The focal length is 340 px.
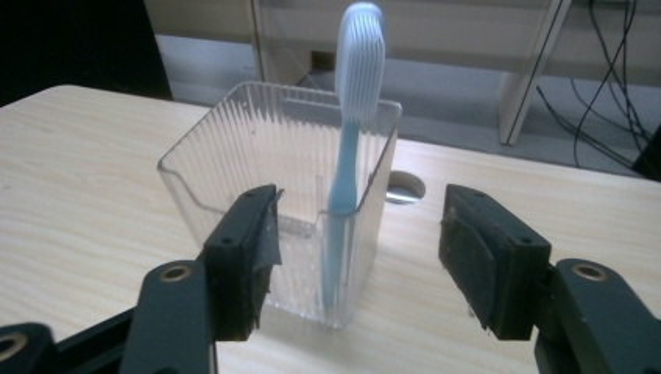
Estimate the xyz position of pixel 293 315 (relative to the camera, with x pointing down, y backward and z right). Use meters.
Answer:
(0.083, -0.217, -0.023)

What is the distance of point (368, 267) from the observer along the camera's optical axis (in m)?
0.236

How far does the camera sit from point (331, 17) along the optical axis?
1305 mm

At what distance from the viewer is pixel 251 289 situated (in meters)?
0.075

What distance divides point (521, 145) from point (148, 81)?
1.520m

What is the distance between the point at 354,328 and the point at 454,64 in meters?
1.272

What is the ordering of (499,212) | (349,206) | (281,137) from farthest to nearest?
(281,137), (349,206), (499,212)

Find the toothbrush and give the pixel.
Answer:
[354, 100]

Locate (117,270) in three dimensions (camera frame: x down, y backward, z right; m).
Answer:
(0.062, -0.249, -0.157)

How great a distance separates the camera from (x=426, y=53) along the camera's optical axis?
1260mm

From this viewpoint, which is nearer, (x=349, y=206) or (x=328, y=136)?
(x=349, y=206)

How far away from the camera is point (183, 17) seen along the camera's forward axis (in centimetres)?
153.9

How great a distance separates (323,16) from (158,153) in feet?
3.775

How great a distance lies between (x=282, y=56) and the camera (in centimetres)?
163.9

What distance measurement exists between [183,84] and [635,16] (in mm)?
1983

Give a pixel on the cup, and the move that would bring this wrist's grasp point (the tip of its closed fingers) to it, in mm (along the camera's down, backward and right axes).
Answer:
(234, 156), offset (-27, -116, -73)

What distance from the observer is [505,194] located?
308 mm

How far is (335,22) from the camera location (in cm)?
130.8

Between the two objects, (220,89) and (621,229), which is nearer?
(621,229)
